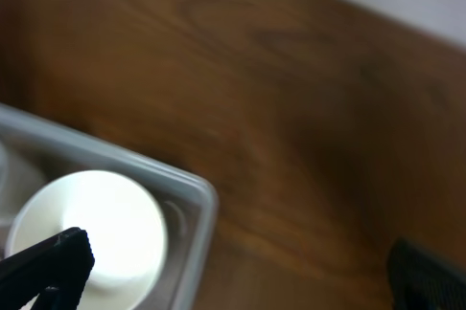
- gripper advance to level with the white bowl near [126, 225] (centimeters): 14
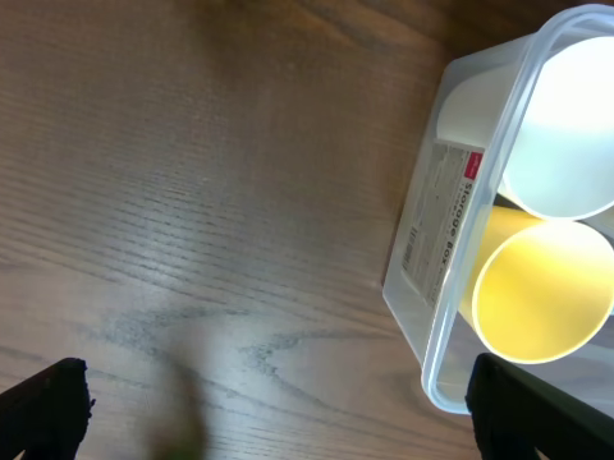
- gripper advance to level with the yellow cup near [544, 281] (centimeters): 12
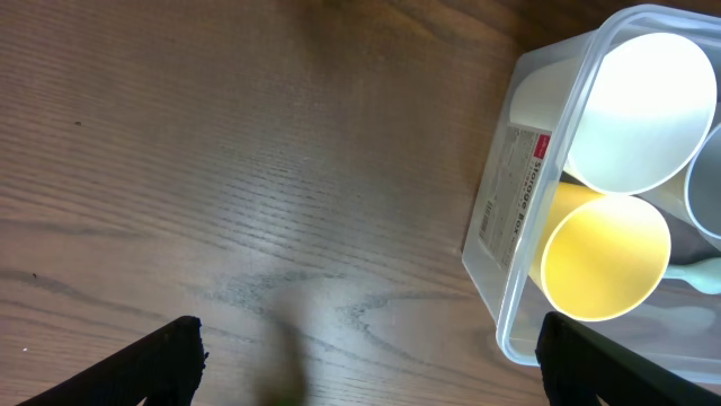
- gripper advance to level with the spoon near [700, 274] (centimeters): 17
